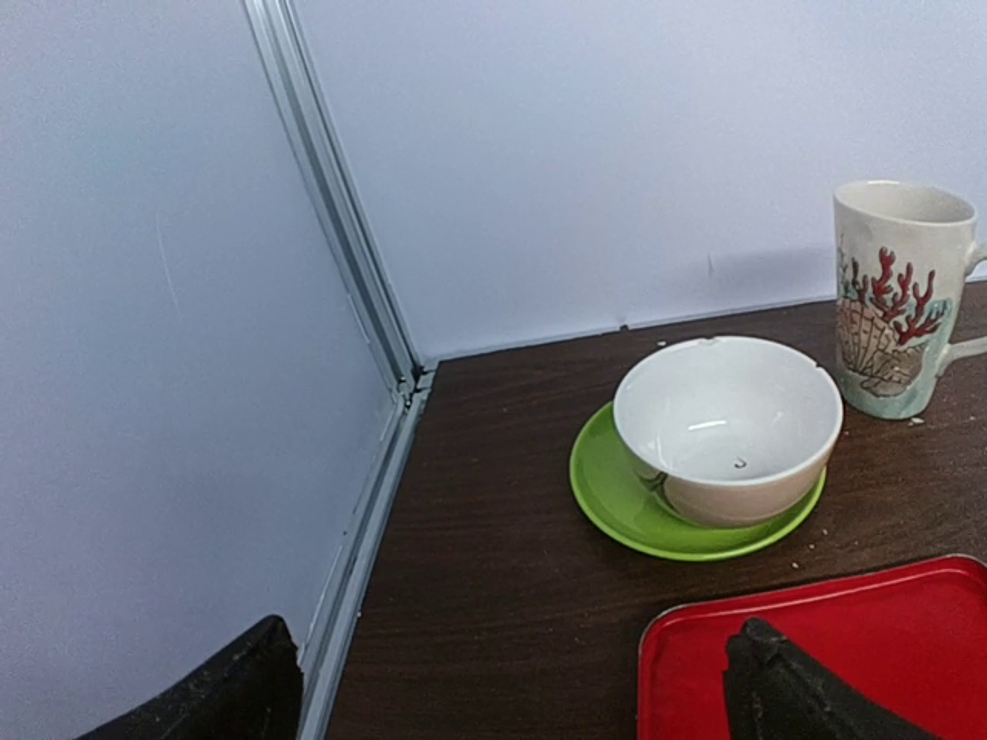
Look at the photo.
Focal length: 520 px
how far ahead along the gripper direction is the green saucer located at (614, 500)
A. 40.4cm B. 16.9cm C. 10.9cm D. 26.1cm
B.
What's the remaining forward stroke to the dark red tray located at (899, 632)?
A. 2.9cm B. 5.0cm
B.
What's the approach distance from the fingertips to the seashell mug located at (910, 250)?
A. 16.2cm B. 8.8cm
A.
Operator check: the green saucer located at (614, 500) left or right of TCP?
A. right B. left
A.
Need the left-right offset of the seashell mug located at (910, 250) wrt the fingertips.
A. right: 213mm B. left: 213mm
A.
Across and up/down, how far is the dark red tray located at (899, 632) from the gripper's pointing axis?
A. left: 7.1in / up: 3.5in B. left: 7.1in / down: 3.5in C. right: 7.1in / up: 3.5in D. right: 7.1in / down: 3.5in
D.
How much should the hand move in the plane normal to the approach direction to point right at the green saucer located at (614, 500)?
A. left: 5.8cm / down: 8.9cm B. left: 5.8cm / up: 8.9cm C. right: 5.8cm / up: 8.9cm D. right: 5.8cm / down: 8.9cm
D.
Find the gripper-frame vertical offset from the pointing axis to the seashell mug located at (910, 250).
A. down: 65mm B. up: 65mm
B.
